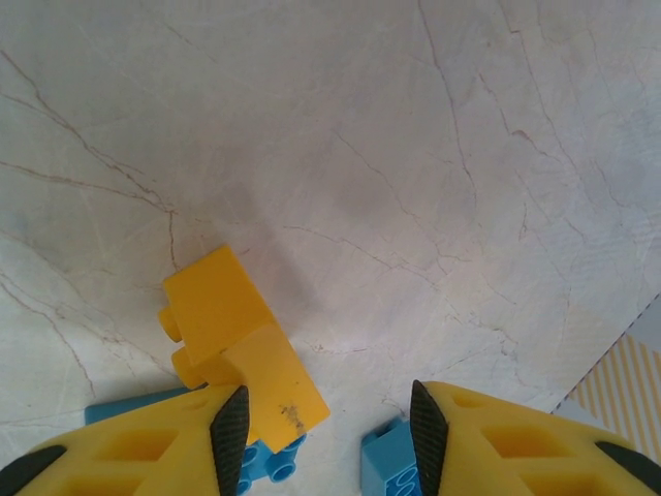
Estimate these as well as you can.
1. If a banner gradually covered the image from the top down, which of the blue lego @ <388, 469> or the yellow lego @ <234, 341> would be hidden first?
the yellow lego
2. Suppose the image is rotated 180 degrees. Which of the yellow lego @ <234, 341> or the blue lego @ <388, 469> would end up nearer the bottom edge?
the yellow lego
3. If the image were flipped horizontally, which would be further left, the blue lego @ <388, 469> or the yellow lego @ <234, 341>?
the blue lego
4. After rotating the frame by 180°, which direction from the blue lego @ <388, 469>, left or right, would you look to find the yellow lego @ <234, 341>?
right
